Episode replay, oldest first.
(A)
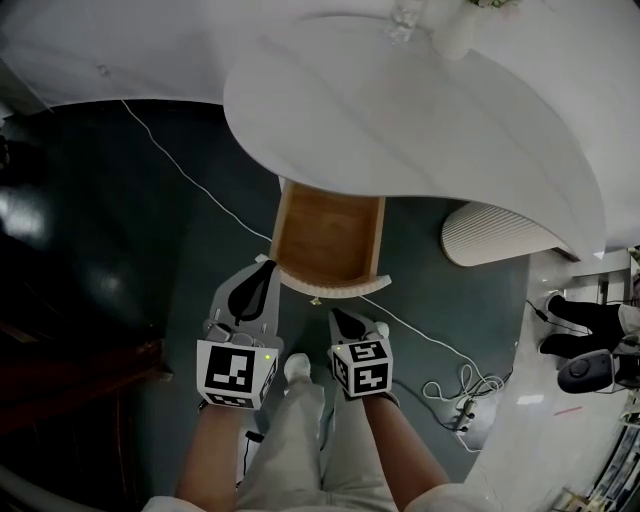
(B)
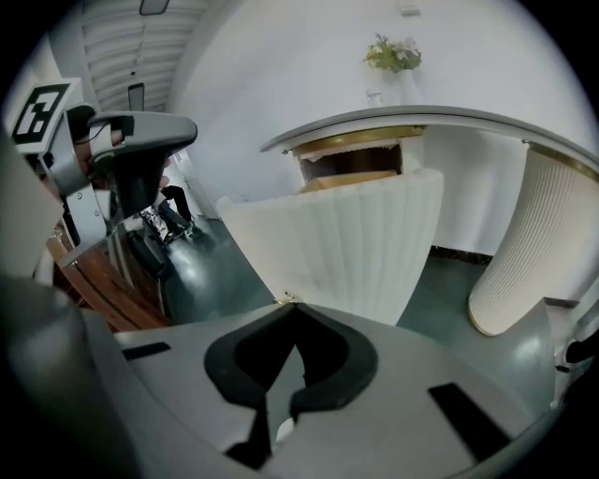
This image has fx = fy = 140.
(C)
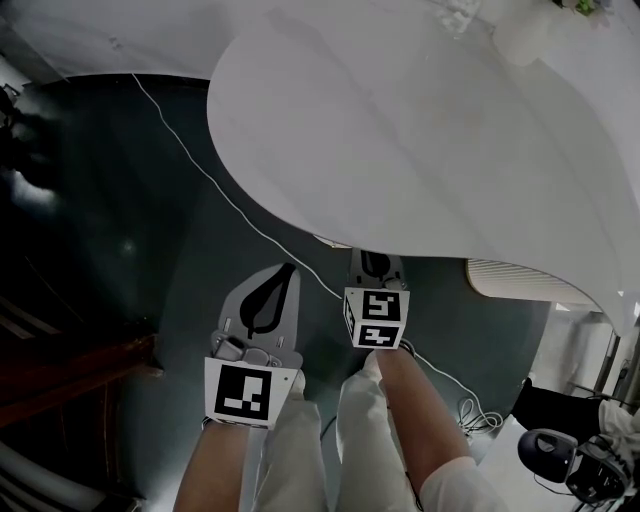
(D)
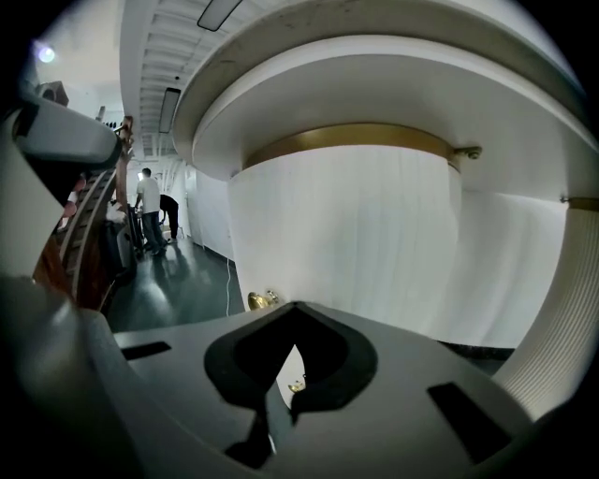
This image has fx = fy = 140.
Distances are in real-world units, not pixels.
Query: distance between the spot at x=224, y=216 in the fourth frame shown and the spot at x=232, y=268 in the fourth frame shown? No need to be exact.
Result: The vector from the spot at x=224, y=216 in the fourth frame shown to the spot at x=232, y=268 in the fourth frame shown has a length of 0.6 m.
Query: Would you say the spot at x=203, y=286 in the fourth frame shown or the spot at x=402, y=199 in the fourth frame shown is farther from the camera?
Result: Of the spot at x=203, y=286 in the fourth frame shown and the spot at x=402, y=199 in the fourth frame shown, the more remote from the camera is the spot at x=203, y=286 in the fourth frame shown.
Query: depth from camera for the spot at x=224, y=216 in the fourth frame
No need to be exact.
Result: The z-distance from the camera to the spot at x=224, y=216 in the fourth frame is 1.5 m.
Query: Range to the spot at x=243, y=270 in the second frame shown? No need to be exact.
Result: The distance between the camera and the spot at x=243, y=270 in the second frame shown comes out to 1.2 m.
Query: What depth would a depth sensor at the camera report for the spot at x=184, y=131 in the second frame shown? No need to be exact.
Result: Measured from the camera, the spot at x=184, y=131 in the second frame shown is 0.1 m away.
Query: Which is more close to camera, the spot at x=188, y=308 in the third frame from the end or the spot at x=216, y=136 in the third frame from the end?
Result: For the spot at x=188, y=308 in the third frame from the end versus the spot at x=216, y=136 in the third frame from the end, closer to the camera is the spot at x=188, y=308 in the third frame from the end.
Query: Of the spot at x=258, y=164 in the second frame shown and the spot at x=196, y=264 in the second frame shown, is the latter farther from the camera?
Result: Yes.
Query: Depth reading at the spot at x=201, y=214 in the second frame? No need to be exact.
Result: Seen from the camera, the spot at x=201, y=214 in the second frame lies at a depth of 3.5 m.
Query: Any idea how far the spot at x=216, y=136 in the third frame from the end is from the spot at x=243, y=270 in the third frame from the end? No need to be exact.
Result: The distance of the spot at x=216, y=136 in the third frame from the end from the spot at x=243, y=270 in the third frame from the end is about 1.5 m.
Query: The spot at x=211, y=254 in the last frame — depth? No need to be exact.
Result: The estimated depth of the spot at x=211, y=254 in the last frame from the camera is 2.1 m.
